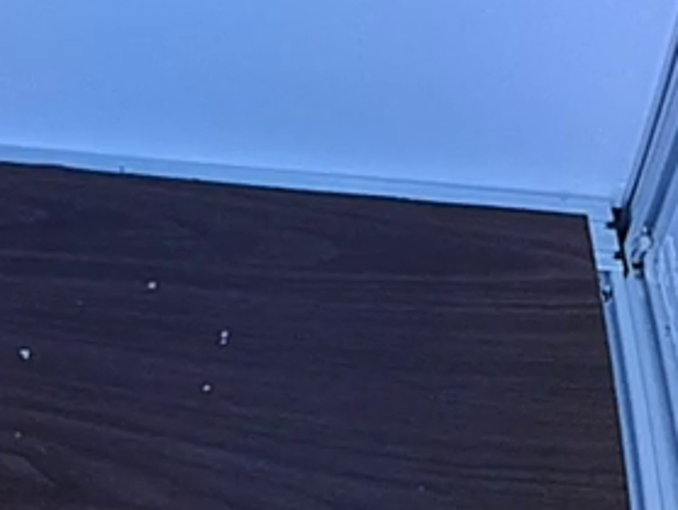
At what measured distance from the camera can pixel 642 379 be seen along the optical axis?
17.41 inches

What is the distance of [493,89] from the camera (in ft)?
1.683

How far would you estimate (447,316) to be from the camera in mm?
472

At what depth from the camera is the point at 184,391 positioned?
0.427m

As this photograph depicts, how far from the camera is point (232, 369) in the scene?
0.439m

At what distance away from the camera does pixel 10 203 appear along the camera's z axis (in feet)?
1.719

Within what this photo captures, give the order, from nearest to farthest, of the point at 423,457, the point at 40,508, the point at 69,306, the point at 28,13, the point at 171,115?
1. the point at 40,508
2. the point at 423,457
3. the point at 69,306
4. the point at 28,13
5. the point at 171,115

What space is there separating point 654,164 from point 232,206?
279 millimetres

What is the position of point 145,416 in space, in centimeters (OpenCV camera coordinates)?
(-9.9, 8.4, 41.4)

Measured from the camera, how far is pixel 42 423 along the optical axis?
407mm

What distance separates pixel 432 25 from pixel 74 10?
23.0cm

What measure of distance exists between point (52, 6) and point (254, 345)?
25.6 centimetres

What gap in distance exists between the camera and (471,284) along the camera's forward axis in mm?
489

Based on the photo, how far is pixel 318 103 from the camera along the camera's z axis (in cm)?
53.2

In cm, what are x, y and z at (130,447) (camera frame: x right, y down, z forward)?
(-10.4, 9.8, 40.1)

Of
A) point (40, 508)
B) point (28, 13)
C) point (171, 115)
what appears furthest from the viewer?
point (171, 115)

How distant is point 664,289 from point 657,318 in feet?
0.091

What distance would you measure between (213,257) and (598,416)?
242 mm

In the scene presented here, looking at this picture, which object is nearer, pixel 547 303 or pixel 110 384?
pixel 110 384

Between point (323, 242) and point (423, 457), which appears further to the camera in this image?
point (323, 242)

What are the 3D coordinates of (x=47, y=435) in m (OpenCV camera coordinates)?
(-0.149, 0.094, 0.402)

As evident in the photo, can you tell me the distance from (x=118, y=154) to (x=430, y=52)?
0.232m
